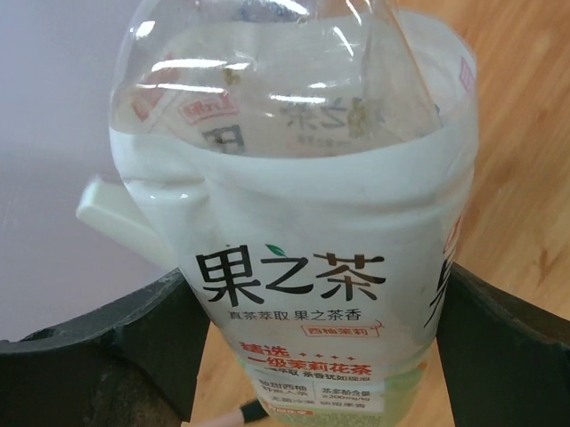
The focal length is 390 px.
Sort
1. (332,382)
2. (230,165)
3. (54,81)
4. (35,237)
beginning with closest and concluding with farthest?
(230,165), (332,382), (54,81), (35,237)

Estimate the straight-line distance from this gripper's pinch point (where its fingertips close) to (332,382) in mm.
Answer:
44

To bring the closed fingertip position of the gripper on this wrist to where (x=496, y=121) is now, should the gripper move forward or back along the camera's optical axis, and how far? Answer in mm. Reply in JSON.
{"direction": "forward", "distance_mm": 136}

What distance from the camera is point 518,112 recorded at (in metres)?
0.272

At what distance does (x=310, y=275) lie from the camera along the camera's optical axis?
0.095 metres

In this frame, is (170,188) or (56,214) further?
(56,214)

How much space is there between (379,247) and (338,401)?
78mm

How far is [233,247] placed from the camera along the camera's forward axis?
0.095 m

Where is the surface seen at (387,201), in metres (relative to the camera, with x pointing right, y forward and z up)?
(0.021, 0.076, 0.002)

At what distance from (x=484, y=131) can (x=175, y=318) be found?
27.8cm

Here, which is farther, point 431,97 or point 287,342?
point 287,342

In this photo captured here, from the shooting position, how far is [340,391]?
131mm

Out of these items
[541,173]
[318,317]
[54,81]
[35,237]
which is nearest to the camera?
[318,317]

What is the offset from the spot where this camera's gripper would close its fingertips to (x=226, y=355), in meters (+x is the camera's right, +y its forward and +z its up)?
(-0.083, 0.311, -0.148)

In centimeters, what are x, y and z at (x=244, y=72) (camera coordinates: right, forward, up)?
(-0.9, 8.9, 3.2)

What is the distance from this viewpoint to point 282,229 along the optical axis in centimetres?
8.7

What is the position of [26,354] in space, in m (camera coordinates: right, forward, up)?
(-0.035, 0.057, -0.020)

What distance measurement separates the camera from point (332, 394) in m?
0.133

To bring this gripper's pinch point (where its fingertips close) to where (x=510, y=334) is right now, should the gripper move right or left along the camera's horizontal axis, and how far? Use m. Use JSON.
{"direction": "right", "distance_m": 0.034}

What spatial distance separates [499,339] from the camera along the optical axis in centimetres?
8.5

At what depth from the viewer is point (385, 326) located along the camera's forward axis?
105mm

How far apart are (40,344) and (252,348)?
64 millimetres

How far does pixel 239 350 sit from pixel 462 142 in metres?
0.091

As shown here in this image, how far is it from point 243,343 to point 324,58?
3.35 inches

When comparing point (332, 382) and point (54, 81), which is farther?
point (54, 81)

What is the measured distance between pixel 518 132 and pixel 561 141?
0.108 feet

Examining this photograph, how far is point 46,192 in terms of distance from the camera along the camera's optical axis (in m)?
0.580
